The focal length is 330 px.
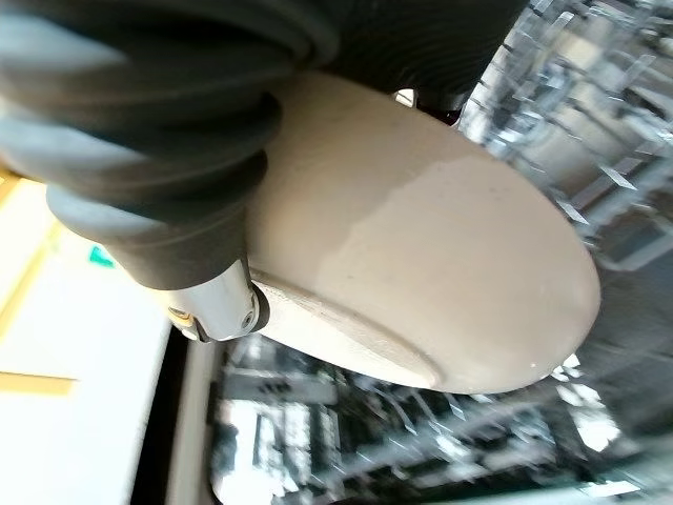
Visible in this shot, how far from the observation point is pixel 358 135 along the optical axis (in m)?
0.073

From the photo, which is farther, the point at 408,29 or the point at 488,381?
the point at 488,381

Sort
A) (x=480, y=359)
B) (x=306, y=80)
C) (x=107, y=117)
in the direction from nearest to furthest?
(x=107, y=117) < (x=306, y=80) < (x=480, y=359)

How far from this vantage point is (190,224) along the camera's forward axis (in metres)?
0.061

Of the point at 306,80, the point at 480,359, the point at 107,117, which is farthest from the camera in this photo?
the point at 480,359

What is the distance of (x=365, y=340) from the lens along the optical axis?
0.381 feet

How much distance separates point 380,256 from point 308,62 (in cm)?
4.4

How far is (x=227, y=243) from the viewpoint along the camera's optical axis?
7.5 centimetres

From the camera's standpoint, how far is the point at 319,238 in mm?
80

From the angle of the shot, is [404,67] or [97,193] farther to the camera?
[404,67]

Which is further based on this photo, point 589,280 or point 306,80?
point 589,280

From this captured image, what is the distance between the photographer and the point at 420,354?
101 millimetres

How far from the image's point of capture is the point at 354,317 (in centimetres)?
9.2

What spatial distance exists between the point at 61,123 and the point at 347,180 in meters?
0.051

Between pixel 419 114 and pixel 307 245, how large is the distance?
3.8 cm

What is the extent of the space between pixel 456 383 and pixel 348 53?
0.348 ft

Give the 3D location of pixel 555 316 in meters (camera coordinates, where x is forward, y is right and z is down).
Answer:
(0.101, 0.071, 0.014)

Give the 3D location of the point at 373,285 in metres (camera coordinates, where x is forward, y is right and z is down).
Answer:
(0.085, 0.014, 0.004)

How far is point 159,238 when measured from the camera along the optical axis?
0.202 feet

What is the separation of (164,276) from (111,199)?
2.4cm

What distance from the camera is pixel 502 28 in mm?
75

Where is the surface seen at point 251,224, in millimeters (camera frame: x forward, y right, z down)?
(83, -17, -11)

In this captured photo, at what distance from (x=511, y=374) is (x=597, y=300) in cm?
3.8
